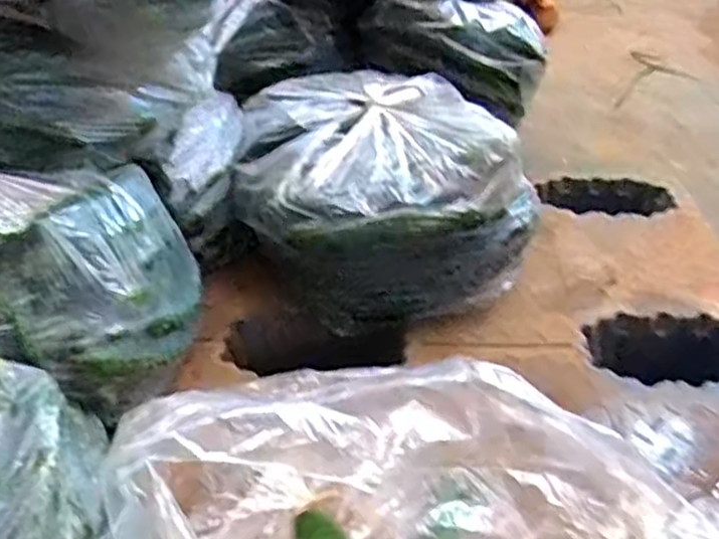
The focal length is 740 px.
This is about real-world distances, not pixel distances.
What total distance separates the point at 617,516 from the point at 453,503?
16.7 centimetres

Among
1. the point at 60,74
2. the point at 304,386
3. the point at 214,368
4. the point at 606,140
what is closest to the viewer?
the point at 304,386

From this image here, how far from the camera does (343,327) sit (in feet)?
3.236

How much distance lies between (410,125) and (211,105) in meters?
0.317

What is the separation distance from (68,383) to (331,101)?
1.929ft

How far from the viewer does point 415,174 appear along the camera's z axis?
950 mm

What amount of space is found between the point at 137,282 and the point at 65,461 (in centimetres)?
20.7

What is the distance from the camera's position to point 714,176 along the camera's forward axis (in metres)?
1.631

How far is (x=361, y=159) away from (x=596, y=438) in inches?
17.95

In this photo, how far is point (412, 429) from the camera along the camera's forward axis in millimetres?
677

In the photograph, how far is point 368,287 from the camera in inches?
37.49

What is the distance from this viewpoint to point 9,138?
0.815 m

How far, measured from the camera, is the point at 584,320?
1.025 m

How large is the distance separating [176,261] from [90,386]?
0.624 ft

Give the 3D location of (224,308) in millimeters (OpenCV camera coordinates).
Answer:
(-199, 57, 1099)

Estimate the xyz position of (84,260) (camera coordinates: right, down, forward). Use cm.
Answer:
(-26.8, -0.8, 72.4)

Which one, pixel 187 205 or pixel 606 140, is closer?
pixel 187 205

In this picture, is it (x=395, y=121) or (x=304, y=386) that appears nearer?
(x=304, y=386)

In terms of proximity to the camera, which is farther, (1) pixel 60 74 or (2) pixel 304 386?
(1) pixel 60 74

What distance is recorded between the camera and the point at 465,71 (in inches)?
52.13

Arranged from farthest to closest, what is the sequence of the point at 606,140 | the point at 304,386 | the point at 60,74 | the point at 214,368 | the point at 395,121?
the point at 606,140
the point at 395,121
the point at 214,368
the point at 60,74
the point at 304,386

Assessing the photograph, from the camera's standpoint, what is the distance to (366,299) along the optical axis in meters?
0.959

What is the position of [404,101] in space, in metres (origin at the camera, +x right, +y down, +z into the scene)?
(0.065, -0.242, 1.067)
